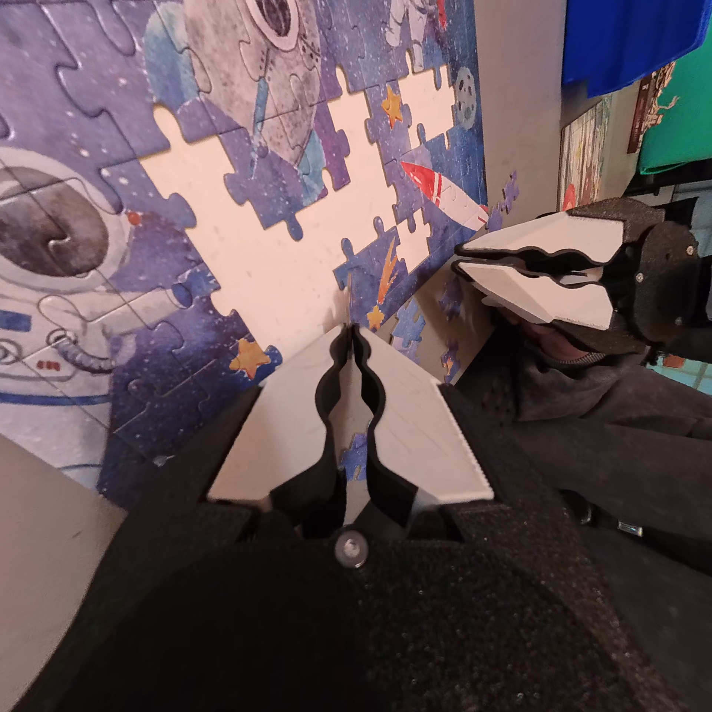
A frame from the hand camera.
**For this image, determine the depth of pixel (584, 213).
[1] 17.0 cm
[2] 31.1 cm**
1

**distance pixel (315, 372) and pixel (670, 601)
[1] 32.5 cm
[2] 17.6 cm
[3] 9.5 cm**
1

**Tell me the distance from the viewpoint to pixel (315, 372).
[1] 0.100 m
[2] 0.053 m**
1

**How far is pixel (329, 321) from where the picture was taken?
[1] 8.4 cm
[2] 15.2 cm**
2

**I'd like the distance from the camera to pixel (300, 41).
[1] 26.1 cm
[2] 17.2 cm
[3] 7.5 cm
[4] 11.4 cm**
4

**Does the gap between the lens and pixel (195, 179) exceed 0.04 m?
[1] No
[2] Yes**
2

